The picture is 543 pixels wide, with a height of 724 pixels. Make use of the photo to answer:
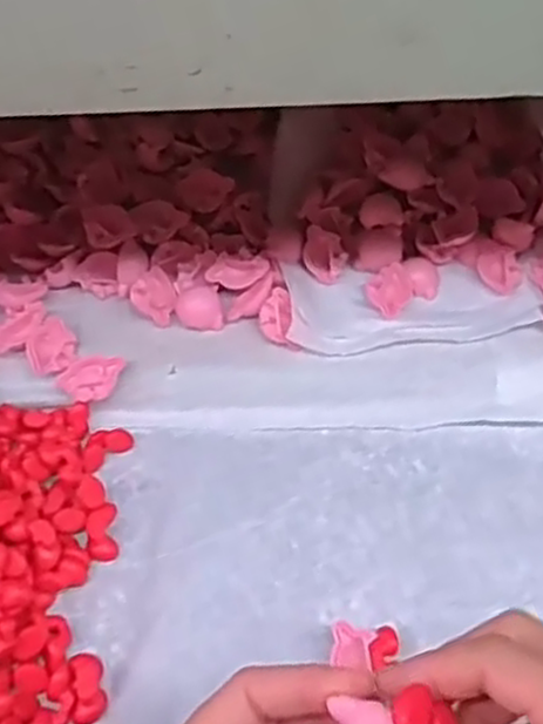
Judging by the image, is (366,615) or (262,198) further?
(262,198)

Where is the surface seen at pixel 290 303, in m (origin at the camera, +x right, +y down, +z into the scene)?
(0.012, -0.037, 0.499)

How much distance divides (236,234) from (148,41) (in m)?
0.263

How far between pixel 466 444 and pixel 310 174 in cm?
21.7

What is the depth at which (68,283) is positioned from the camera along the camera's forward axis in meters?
0.528

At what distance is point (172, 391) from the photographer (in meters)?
0.502

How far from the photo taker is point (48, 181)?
0.551 m

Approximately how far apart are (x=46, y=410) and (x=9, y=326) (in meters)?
0.057

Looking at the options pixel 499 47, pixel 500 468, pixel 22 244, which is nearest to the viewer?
pixel 499 47

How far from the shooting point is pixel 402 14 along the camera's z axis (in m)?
0.286

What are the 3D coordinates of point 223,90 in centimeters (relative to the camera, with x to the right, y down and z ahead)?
(-1.9, -10.4, 30.5)

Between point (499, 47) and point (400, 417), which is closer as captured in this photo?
point (499, 47)

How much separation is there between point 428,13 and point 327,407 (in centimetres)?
26.3

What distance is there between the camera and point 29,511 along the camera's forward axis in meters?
0.453

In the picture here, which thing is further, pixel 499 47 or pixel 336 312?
pixel 336 312

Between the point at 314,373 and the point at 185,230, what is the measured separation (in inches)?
5.14

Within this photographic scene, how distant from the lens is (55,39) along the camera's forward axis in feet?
0.942

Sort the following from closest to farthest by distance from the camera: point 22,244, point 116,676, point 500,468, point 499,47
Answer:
point 499,47 → point 116,676 → point 500,468 → point 22,244

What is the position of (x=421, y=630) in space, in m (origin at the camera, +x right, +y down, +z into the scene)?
(0.078, 0.136, 0.435)

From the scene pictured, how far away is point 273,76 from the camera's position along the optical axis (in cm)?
30.2

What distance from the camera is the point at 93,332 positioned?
52.0 centimetres

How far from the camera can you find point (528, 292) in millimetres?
509

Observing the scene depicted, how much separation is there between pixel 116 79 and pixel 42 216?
268mm
